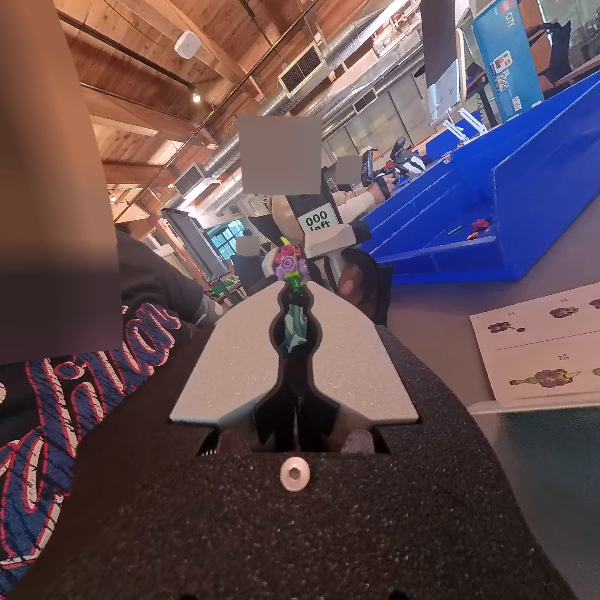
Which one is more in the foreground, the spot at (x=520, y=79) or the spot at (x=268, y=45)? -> the spot at (x=520, y=79)
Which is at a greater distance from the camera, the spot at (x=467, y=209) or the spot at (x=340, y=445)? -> the spot at (x=467, y=209)
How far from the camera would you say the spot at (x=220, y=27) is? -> 3.168 metres
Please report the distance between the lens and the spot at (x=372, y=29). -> 3.605 metres
